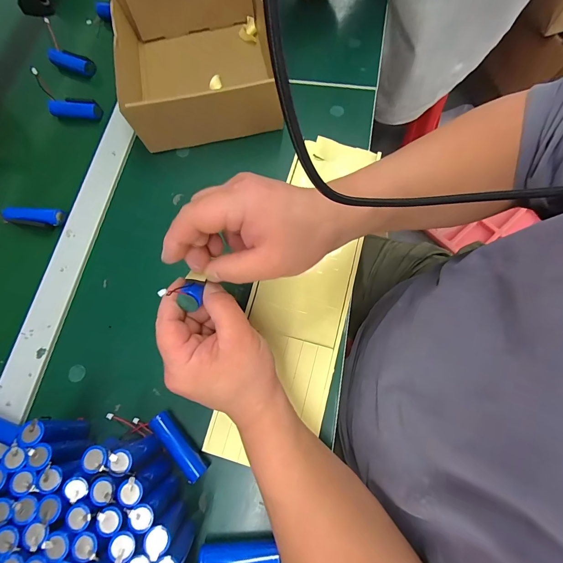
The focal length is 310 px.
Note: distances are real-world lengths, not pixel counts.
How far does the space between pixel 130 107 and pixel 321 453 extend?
14.90 inches

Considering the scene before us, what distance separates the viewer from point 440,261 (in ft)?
1.623

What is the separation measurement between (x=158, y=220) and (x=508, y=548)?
38.9cm

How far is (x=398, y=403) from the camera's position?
0.281 metres

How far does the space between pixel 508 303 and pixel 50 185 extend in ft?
4.332

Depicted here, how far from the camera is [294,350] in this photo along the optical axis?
12.18 inches

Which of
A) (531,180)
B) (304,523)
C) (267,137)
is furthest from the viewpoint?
(267,137)

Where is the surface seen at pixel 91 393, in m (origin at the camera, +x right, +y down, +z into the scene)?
(-0.190, 0.112, 0.311)

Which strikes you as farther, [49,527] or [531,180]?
[531,180]

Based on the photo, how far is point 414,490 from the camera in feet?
0.817

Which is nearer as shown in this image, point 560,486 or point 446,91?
point 560,486

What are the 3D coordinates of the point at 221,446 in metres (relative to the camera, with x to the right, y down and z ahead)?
(-0.056, 0.154, 0.291)

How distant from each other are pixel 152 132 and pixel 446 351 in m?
0.382

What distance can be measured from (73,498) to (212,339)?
0.153m

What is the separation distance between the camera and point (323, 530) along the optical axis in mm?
213

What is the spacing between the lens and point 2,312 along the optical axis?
0.903 m

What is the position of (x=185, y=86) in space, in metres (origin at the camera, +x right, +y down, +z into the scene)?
(-0.126, -0.254, 0.407)

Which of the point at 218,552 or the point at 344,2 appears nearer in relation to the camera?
the point at 218,552

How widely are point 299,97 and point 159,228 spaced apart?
0.248 meters

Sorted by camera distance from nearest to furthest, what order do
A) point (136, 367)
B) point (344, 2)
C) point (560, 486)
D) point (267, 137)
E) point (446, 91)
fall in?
point (560, 486), point (136, 367), point (267, 137), point (344, 2), point (446, 91)

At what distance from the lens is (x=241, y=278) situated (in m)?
0.226

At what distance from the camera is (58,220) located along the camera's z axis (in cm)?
36.5
